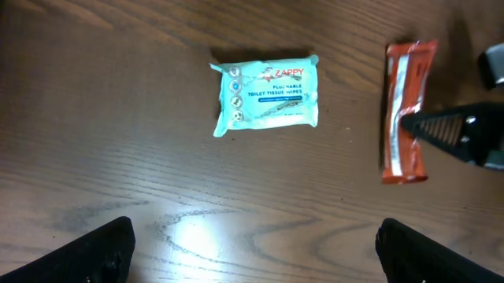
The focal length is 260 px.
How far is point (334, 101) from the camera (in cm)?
32.6
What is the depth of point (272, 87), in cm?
27.4
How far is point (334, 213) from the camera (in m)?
0.355
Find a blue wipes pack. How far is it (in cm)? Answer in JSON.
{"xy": [268, 97], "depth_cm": 27.5}
